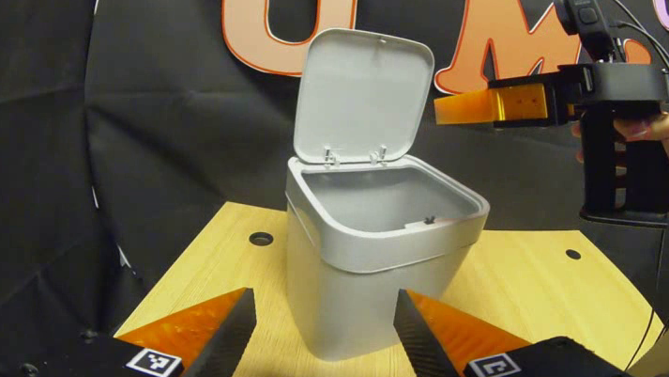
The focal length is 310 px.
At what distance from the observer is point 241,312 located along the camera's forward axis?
0.433 feet

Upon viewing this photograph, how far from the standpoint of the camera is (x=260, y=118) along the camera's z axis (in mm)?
623

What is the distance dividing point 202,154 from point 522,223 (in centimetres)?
91.2

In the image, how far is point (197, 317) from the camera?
115mm

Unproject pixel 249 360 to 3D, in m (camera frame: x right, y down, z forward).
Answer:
(-0.124, 0.299, 0.375)

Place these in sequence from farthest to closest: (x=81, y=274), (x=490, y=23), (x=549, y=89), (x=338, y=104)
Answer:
(x=81, y=274)
(x=490, y=23)
(x=338, y=104)
(x=549, y=89)

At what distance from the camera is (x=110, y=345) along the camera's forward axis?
68 mm

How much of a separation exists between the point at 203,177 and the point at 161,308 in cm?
41.5

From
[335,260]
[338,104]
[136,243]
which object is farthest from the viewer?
[136,243]

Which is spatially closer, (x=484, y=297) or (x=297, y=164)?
(x=297, y=164)

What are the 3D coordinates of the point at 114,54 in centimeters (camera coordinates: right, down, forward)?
(-47.2, -31.2, 45.8)

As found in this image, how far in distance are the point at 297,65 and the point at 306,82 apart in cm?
22.0

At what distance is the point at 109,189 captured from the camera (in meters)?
0.64

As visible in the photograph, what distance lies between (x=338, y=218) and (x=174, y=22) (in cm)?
55.2

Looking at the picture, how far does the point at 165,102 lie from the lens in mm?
559

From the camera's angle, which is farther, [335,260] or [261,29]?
[261,29]

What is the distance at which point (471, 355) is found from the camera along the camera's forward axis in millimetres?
84

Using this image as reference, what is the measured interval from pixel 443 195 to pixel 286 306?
0.34 metres

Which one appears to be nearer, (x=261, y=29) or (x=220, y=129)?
(x=261, y=29)

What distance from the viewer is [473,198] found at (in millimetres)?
357

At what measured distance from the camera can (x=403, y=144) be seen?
1.546 ft

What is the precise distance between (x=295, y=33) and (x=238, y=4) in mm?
138

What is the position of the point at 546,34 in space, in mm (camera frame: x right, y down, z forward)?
(452, -348, 434)
